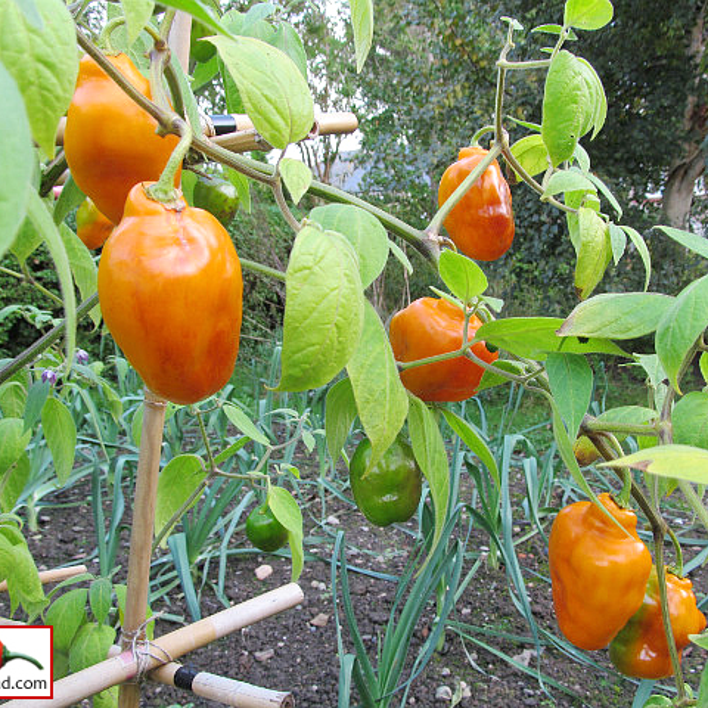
Query: Am I right that the bamboo cane at <42, 577> is closer to the camera than the green pepper at <385, 483>, or not? (Y/N)
Result: N
Query: What is the true 3D distance from the orange pepper at <596, 571> to the bamboo cane at <42, 577>? Reply in plain English.
Result: It comes to 0.406 m.
Query: Measured from the camera, is the orange pepper at <596, 571> farther than the spot at <191, 356>? (Y/N)
Result: Y
Query: the depth at the spot at <137, 127>? Reply in plain English.
Result: Somewhere near 0.304 m.
Query: The spot at <5, 171> nearer to the lens than the ripening orange pepper at <173, 297>? (Y/N)
Result: Y
Query: How far does the camera sit from the spot at <630, 598>? Reply in plain English.
Result: The spot at <630, 598> sits about 0.418 m away.
Query: What's the as-the-crow-flies distance from the ripening orange pepper at <173, 297> to the spot at <137, 127>? Reply in plain English.
Result: Around 0.069 m.
